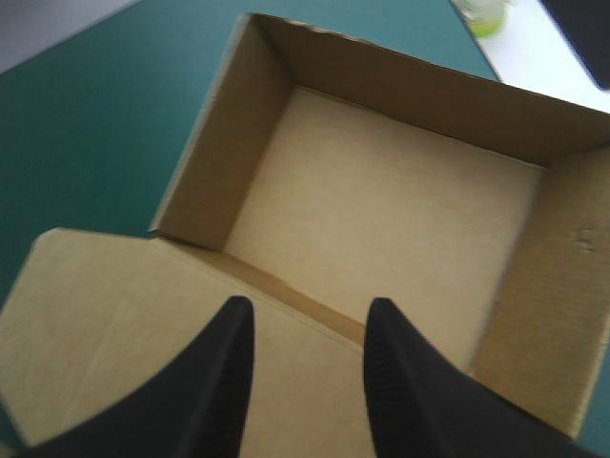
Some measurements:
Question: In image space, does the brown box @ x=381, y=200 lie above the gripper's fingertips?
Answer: Yes

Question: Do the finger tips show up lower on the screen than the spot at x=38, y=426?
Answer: No

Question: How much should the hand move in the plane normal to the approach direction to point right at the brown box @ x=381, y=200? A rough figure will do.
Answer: Right by 7 cm / down by 7 cm

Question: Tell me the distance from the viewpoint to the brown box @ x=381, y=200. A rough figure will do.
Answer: 41 cm

